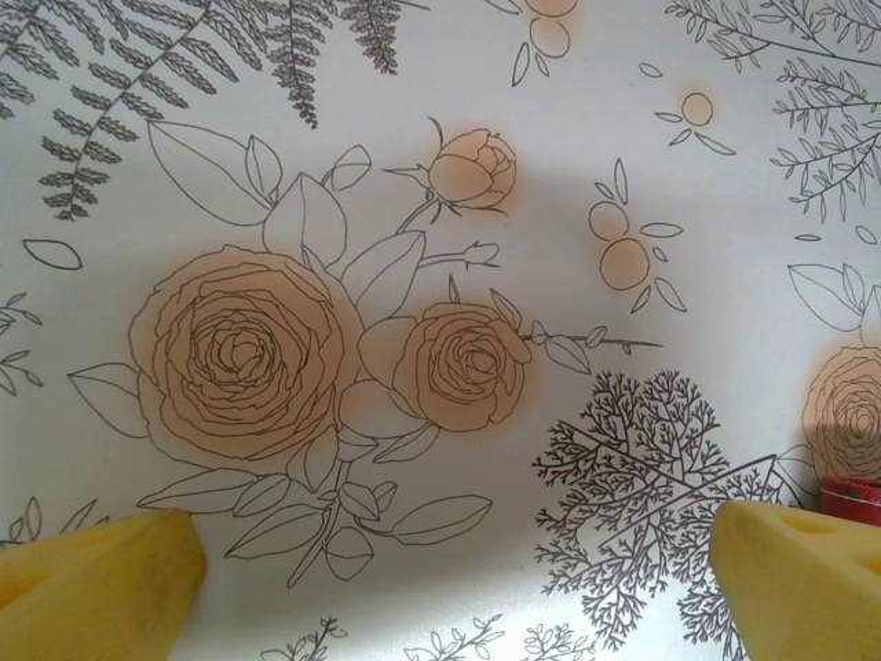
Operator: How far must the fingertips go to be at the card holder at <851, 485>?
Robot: 9.6 cm.
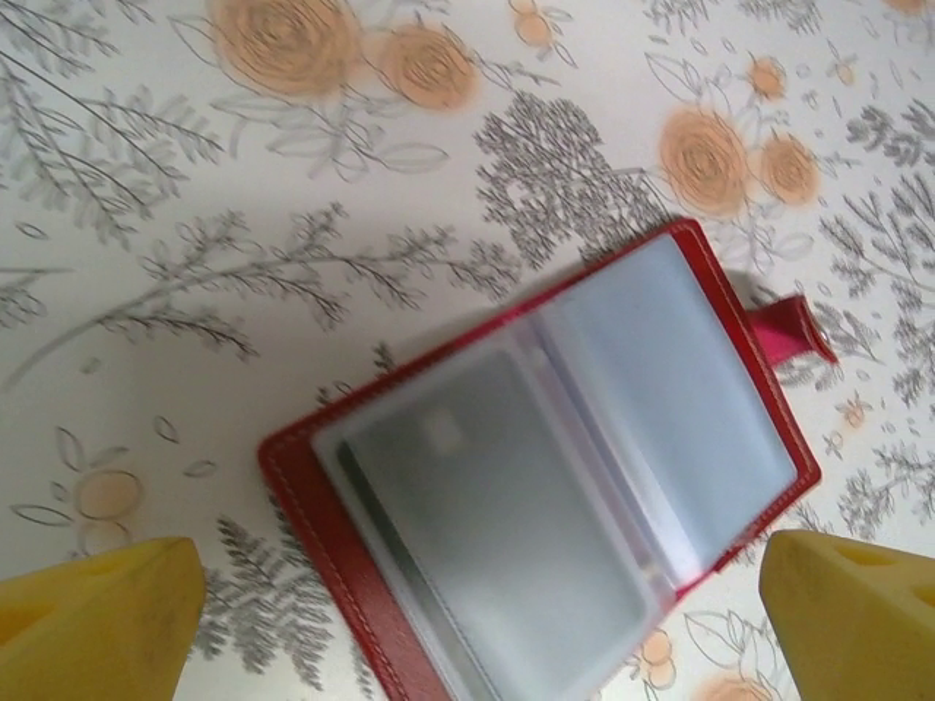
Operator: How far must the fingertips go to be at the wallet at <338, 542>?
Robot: 5.7 cm.
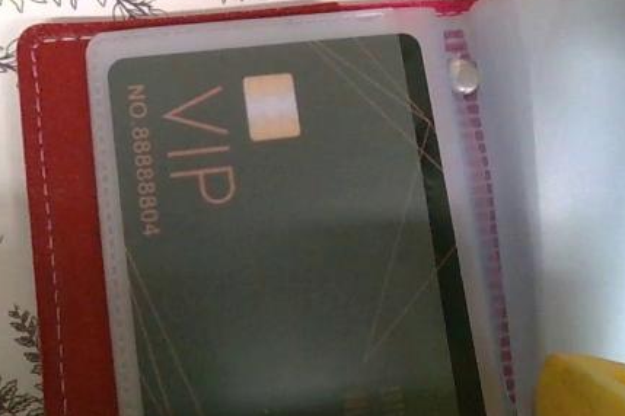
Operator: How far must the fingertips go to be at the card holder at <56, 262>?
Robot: 3.9 cm.
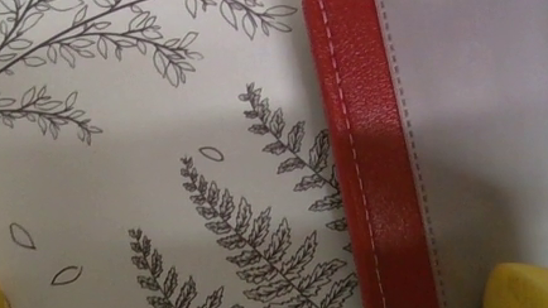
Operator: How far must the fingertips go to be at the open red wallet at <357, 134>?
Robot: 3.7 cm.
